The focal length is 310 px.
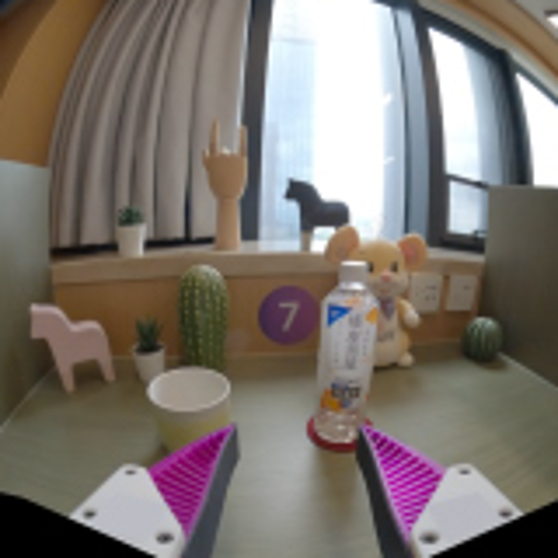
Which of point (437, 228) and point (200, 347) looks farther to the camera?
point (437, 228)

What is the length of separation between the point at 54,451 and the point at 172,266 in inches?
15.02

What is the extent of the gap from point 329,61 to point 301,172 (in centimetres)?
56.7

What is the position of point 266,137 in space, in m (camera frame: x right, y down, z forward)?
(-0.051, -0.537, 1.069)

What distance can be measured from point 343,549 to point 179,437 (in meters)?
0.199

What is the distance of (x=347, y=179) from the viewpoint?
3.888 feet

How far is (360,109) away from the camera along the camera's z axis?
3.750ft

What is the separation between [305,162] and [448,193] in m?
0.640

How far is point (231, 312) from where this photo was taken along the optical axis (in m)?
0.573

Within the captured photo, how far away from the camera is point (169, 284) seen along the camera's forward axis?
547 millimetres

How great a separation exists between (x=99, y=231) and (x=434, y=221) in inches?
47.77

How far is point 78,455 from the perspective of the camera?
0.881ft

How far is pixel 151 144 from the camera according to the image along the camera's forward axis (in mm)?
724

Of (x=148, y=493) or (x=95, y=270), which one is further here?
(x=95, y=270)

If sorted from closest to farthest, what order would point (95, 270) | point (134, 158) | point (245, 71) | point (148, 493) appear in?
point (148, 493) → point (95, 270) → point (134, 158) → point (245, 71)

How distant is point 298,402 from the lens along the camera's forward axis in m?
0.427

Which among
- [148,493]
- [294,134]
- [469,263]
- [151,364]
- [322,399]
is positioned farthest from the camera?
[294,134]

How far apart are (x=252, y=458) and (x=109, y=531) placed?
0.295 m

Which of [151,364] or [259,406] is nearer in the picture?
[259,406]

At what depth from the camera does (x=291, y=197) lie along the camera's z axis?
2.077 ft

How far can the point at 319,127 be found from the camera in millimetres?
1115

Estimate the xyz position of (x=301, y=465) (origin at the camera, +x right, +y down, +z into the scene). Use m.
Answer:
(0.024, 0.208, 0.296)

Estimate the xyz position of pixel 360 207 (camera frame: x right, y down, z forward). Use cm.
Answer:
(33.8, -30.5, 122.4)
